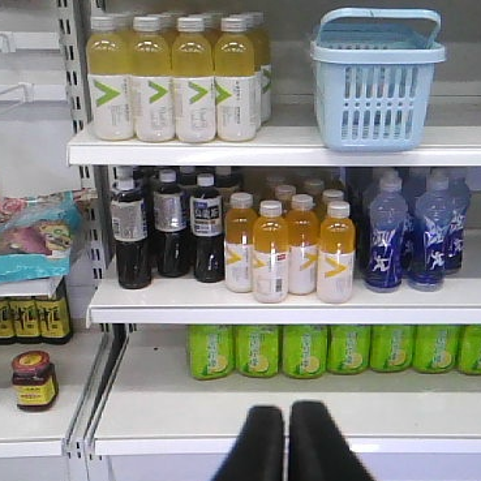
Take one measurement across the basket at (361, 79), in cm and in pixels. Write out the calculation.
Actual span ≈ 17.8 cm
Endpoints: (314, 79), (432, 79)
Span in the image = 432 − 314 = 118 px
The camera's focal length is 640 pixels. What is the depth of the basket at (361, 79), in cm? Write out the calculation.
Depth = focal length × actual span / span in the image = 640 × 17.8 / 118 = 96.5 cm
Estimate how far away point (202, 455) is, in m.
1.270
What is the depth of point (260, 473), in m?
0.089
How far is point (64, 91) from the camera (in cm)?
131.2
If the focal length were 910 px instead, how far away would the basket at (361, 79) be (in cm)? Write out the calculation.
Depth = focal length × actual span / span in the image = 910 × 17.8 / 118 = 137.3 cm
